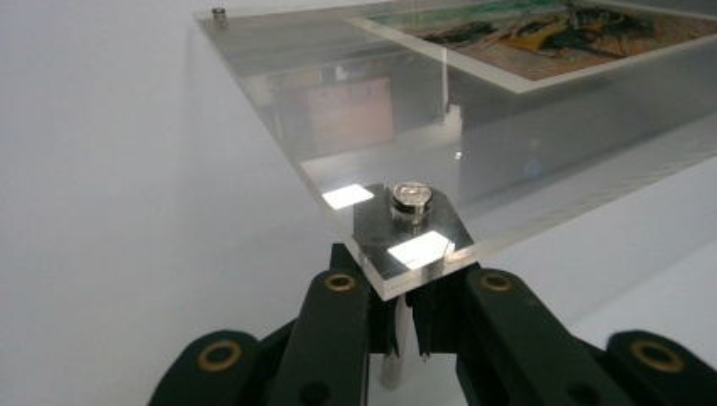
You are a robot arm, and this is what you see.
How far into the scene is the point at (100, 237), counting from the camera?
[1] 0.250 m [2] 0.133 m
[2]

Distance from camera: which is greater, the point at (254, 203) or the point at (124, 274)?
[1] the point at (124, 274) [2] the point at (254, 203)
[2]

Report the depth value at the point at (83, 87).
[1] 0.074 m [2] 0.047 m [3] 0.118 m [4] 0.186 m
[4]

Please tell me the depth of the point at (306, 237) as seen from the camera.
[1] 0.205 m [2] 0.141 m
[2]

Estimate how far from the lens the point at (166, 82) is.
[1] 0.406 m [2] 0.848 m [3] 1.772 m [4] 0.194 m
[4]

